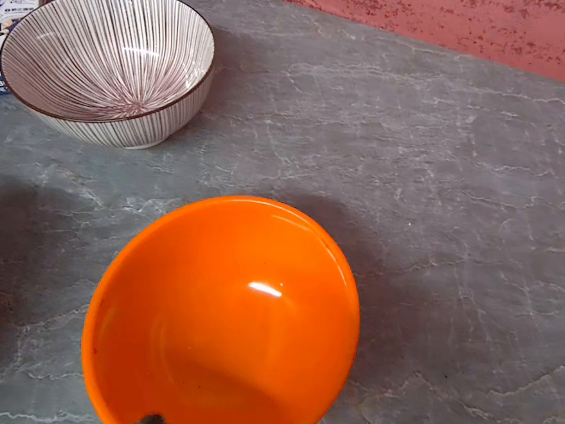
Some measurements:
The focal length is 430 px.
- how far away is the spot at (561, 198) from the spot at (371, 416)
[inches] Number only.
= 8.3
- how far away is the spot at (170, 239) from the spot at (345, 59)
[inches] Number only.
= 9.1
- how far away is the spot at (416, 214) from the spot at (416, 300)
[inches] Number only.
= 2.4
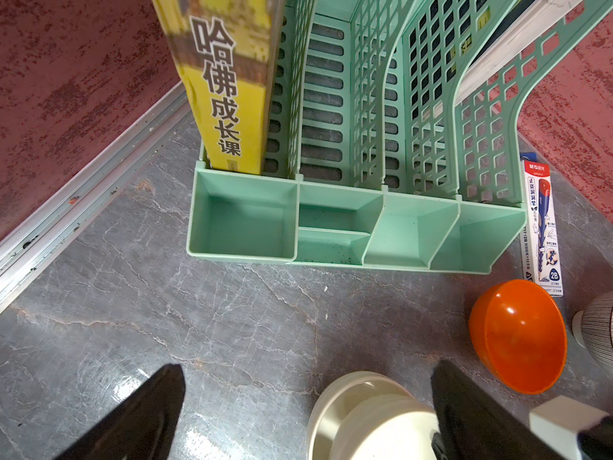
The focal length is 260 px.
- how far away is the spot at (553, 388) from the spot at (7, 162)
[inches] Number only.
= 26.5
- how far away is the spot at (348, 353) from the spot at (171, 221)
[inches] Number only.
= 9.4
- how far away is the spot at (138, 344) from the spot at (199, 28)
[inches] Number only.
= 10.5
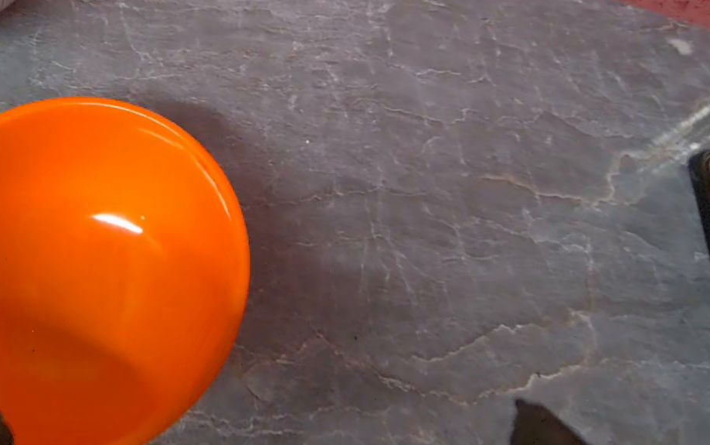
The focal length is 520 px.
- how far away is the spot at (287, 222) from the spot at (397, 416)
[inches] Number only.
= 3.5
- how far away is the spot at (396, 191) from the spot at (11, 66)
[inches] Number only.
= 8.1
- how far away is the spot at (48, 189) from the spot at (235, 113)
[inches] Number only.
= 4.2
